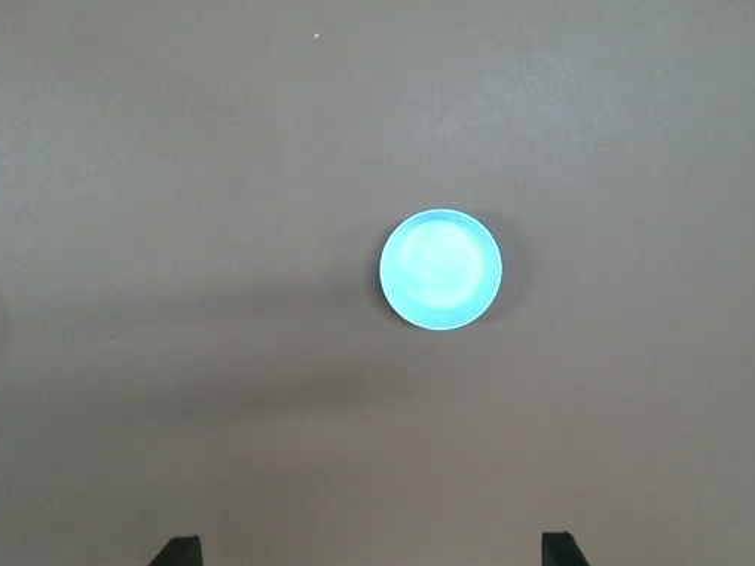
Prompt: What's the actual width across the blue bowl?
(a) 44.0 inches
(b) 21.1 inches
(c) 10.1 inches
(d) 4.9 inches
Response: (d)

